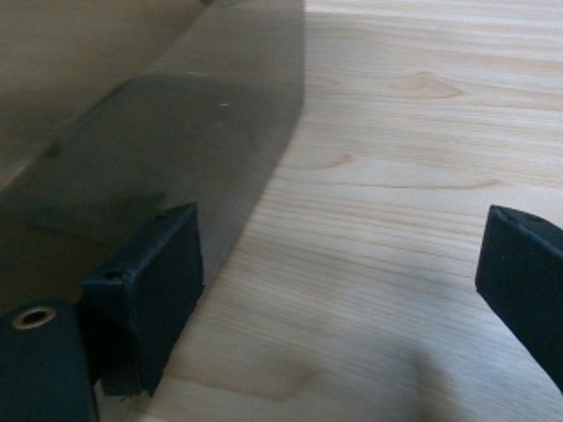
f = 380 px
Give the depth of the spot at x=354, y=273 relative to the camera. Seen from the camera, the spot at x=354, y=273 lies at a depth of 0.140 meters.
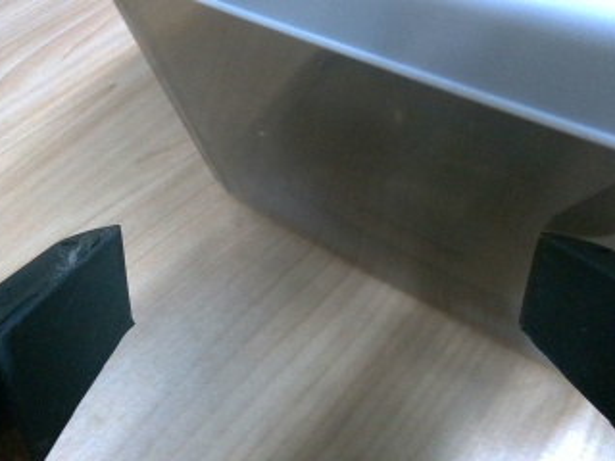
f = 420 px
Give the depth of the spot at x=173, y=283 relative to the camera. Seen from the camera, the spot at x=173, y=283 lies at a depth of 0.174 meters.
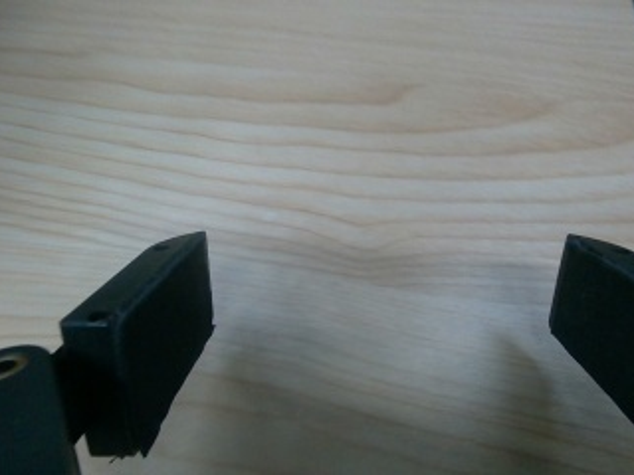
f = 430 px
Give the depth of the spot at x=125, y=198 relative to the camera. Seen from the camera, the spot at x=125, y=198 lies at a depth of 0.137 meters.
